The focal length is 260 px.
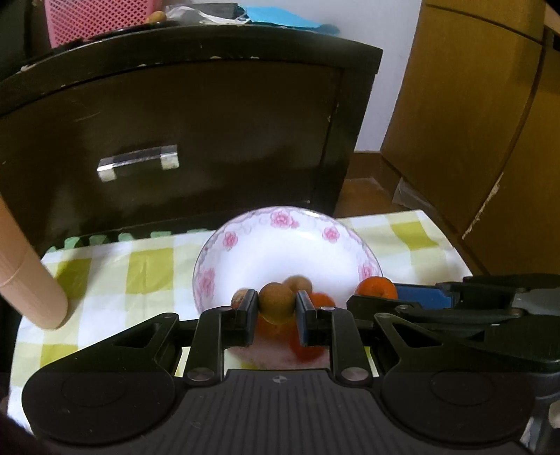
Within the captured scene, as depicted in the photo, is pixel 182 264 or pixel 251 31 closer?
pixel 251 31

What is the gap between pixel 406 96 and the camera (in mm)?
704

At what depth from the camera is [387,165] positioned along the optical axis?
88.7 cm

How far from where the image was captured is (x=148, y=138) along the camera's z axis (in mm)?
239

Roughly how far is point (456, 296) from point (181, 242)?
28.2 cm

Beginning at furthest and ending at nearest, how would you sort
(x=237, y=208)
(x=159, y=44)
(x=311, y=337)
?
(x=237, y=208) > (x=159, y=44) > (x=311, y=337)

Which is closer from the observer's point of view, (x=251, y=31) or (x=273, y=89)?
(x=251, y=31)

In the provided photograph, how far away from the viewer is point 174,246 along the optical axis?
0.292 m

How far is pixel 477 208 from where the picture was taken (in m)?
0.555

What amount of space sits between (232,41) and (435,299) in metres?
0.275

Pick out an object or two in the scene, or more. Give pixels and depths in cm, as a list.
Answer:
- metal handle (138, 162): 23.7 cm
- small round brown fruit (277, 300): 14.2 cm

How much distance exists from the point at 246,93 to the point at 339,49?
11.5 cm

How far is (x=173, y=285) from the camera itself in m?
0.260

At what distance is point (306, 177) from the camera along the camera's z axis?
0.357 metres

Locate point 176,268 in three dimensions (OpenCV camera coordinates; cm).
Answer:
(-11.4, 3.5, 27.3)

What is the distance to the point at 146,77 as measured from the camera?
191mm

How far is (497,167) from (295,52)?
1.917 feet

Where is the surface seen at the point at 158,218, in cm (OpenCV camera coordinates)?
(-16.0, -2.5, 32.0)
